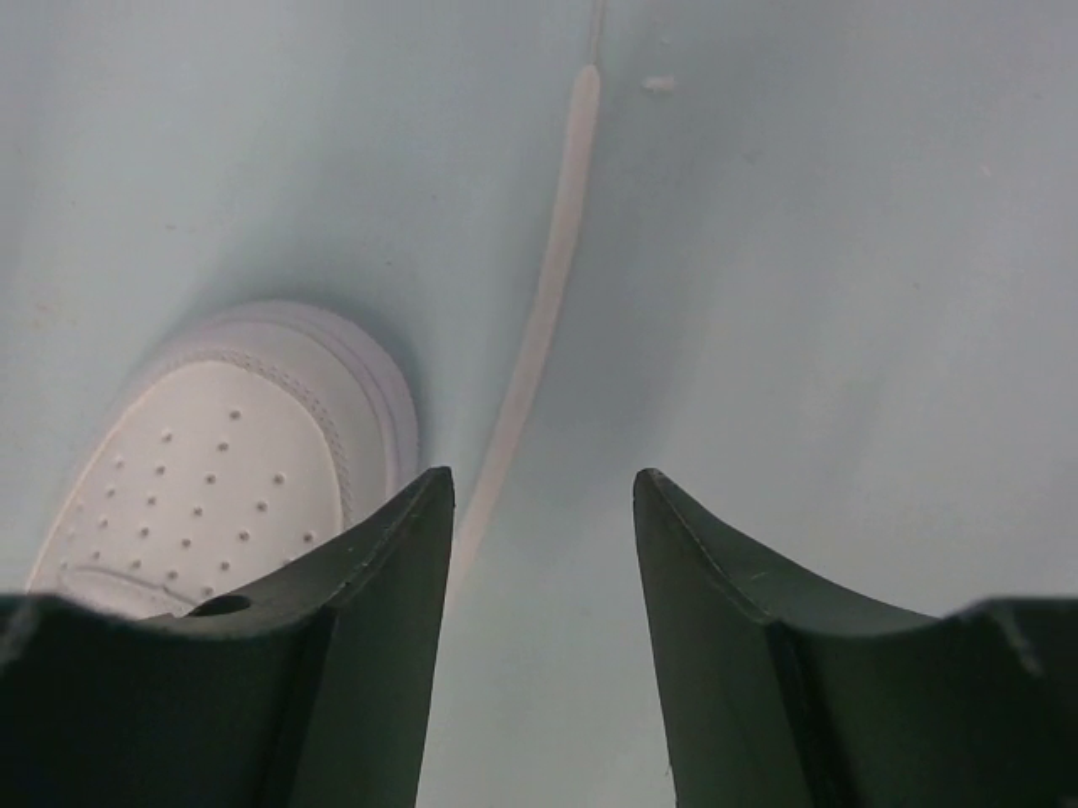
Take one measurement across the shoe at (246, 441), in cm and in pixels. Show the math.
Physical size ≈ 10.2 cm
Endpoints: (39, 557), (391, 362)
Size in the image = √((391 − 39)² + (557 − 362)²) = 402 px
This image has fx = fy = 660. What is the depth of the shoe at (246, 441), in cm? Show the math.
Depth = focal length × physical size / size in the image = 660 × 10.2 / 402 = 16.7 cm
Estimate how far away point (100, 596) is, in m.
0.151
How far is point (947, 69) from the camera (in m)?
0.179
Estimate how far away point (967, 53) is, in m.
0.178
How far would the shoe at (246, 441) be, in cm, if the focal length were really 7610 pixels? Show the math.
Depth = focal length × physical size / size in the image = 7610 × 10.2 / 402 = 193.1 cm
